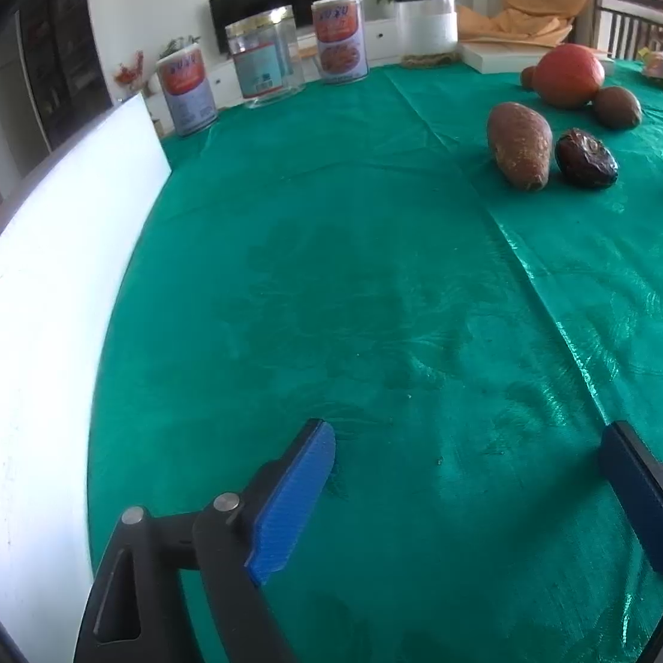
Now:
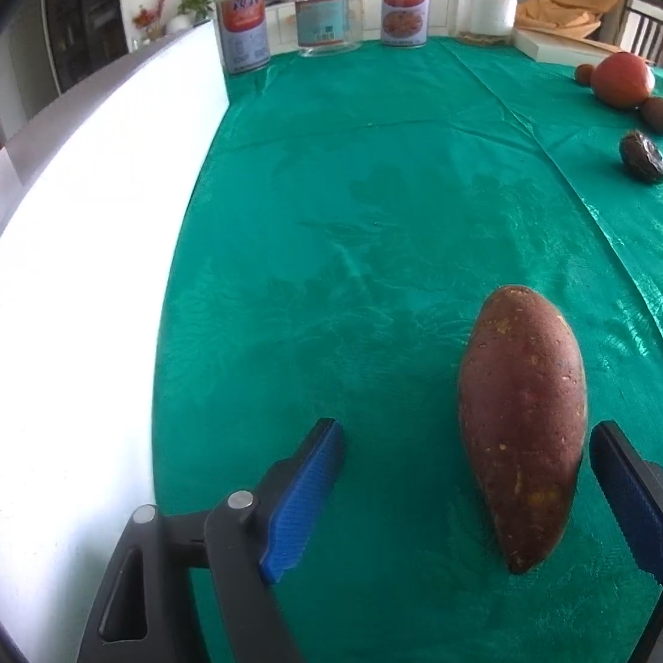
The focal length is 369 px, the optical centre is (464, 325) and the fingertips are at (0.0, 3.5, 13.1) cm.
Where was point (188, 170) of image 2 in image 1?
[120, 252]
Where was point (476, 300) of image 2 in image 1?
[345, 377]
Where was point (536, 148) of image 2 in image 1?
[455, 172]
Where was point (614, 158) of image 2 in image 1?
[551, 166]
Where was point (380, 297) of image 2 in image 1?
[252, 379]
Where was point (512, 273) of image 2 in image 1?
[391, 337]
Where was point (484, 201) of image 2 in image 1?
[376, 250]
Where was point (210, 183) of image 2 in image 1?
[139, 262]
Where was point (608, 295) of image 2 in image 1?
[516, 349]
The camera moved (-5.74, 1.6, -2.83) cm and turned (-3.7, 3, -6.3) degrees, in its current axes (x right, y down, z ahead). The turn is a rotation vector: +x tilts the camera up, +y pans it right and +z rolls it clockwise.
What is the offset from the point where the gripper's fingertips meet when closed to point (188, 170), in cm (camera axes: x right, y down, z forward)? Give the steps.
Same point in image 1: (120, 252)
Lens distortion: too large to triangulate
Estimated depth ≈ 17.9 cm
Right of the camera ≈ -18.4 cm
Down from the camera ≈ -10.3 cm
From the fingertips = (right, down, depth) - fingertips = (-18.4, -10.3, 17.9) - (0.0, 3.5, 13.1) = (-18.4, -13.8, 4.8) cm
If I closed now, would that point be between the fingertips? no
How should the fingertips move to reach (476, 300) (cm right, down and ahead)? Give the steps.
Same point in image 1: (345, 377)
Lens distortion: small
With the camera's turn undone = (345, 377) rotated by (3.7, -3, 6.3) degrees = (320, 339)
Disparity in x = 320 - 476 = -156 px
Pixels from centre = 320 - 464 = -144 px
Depth = (focal length * move right - pixels from centre * move ahead) / disparity = (369 * (-5.74) - (-144) * (-2.83)) / (-156) = (-2118.06 - 407.52) / (-156) = -2525.58 / (-156) = 16.2 cm
Right of the camera = (x - centre x) * depth / focal length = (476 - 464) * 16.2 / 369 = 0.5 cm
Down from the camera = (y - centre y) * depth / focal length = (300 - 325) * 16.2 / 369 = -1.1 cm
From the fingertips = (right, down, depth) - fingertips = (0.5, -1.1, 16.2) - (0.0, 3.5, 13.1) = (0.5, -4.6, 3.1) cm
If I closed now, would that point be between the fingertips? no
